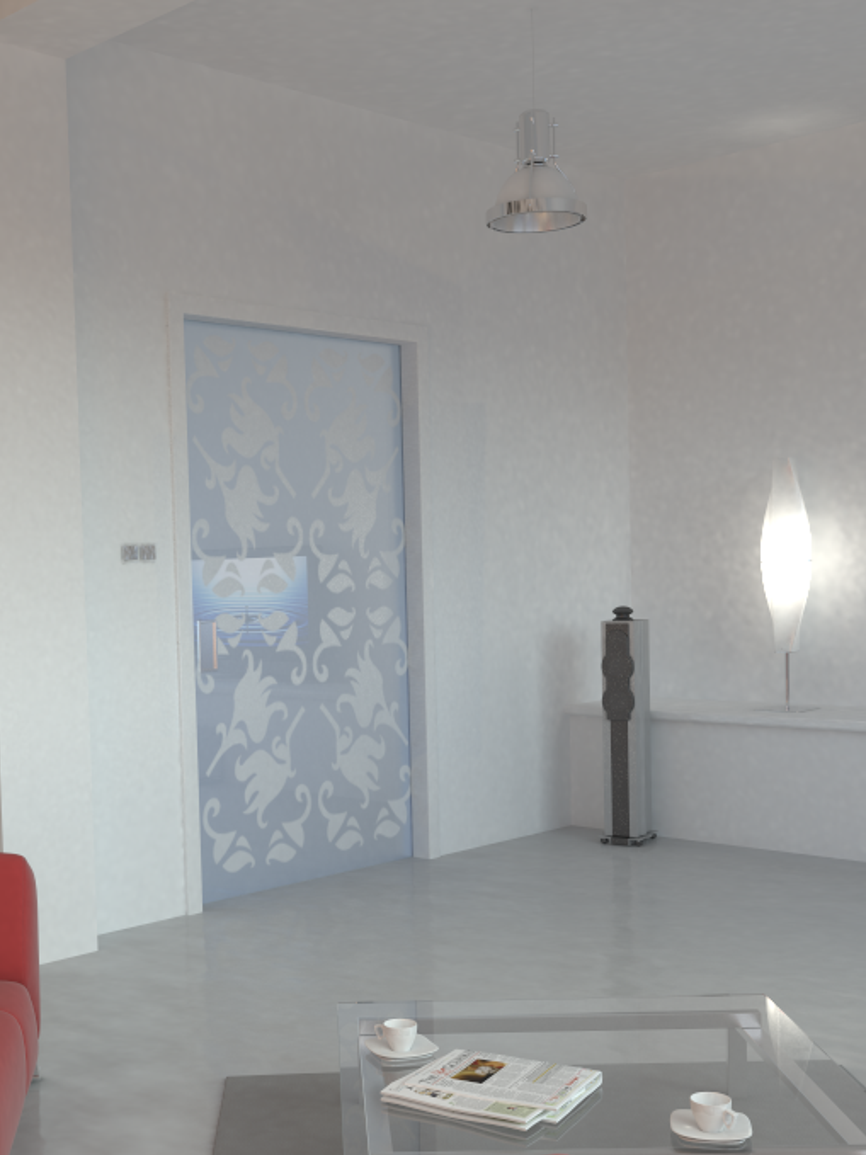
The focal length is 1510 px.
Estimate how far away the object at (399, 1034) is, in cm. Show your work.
Edges: (365, 1046), (438, 1047)
Physical size ~ 16.9 cm
Size in pixels = sqrt((438 - 365)**2 + (1047 - 1046)**2) = 73 px
Distance from the camera = focal length * physical size / size in pixels = 1510 * 16.9 / 73 = 349.6 cm
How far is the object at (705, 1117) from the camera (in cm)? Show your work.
Edges: (669, 1121), (750, 1121)
Physical size ~ 15.7 cm
Size in pixels = 750 - 669 = 81 px
Distance from the camera = focal length * physical size / size in pixels = 1510 * 15.7 / 81 = 292.7 cm
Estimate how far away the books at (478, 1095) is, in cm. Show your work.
Edges: (381, 1095), (601, 1073)
Physical size ~ 46.8 cm
Size in pixels = sqrt((601 - 381)**2 + (1095 - 1073)**2) = 221 px
Distance from the camera = focal length * physical size / size in pixels = 1510 * 46.8 / 221 = 319.8 cm
